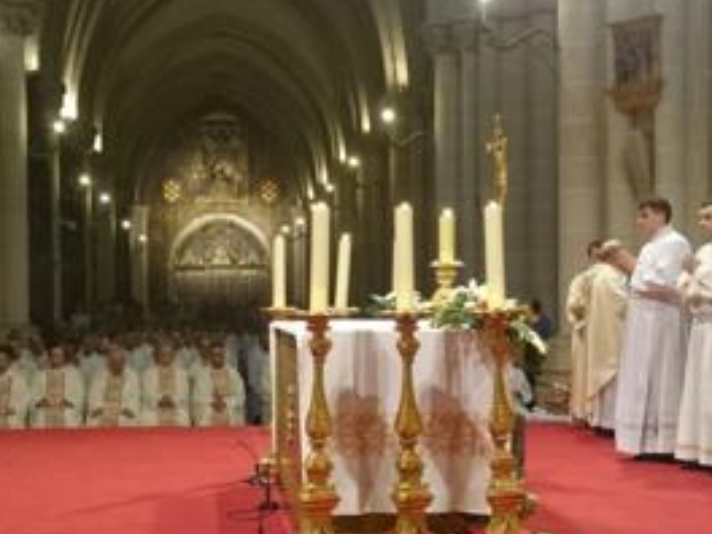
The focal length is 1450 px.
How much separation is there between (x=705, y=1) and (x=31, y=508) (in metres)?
8.62

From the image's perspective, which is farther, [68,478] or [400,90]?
[400,90]

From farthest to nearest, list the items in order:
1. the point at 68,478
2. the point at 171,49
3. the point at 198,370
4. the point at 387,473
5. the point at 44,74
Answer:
the point at 171,49 → the point at 44,74 → the point at 198,370 → the point at 68,478 → the point at 387,473

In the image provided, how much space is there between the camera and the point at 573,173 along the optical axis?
1564 centimetres

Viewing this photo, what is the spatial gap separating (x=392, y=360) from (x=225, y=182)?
56.2 meters

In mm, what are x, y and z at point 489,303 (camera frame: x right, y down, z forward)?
(622, 170, 6740)

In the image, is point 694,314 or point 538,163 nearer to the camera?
point 694,314

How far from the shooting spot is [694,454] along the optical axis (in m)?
10.4

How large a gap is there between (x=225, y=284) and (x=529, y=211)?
138 ft

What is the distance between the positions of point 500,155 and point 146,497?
126 inches

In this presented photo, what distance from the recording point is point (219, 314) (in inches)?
2079

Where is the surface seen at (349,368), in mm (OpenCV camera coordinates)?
(-33, 494, 7052)

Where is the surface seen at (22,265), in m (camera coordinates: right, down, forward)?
(-5.32, -0.02, 23.05)

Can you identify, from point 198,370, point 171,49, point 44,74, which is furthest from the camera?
point 171,49

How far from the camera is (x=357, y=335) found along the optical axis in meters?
7.01

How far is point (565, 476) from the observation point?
9.98 m

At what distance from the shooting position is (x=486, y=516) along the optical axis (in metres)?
7.28

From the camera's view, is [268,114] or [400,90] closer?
[400,90]

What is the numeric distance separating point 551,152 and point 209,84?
36886 mm

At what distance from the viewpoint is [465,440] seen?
7.21 m

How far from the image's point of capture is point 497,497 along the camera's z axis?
21.5 feet

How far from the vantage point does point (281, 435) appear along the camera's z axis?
809cm

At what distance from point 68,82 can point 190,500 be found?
2900cm
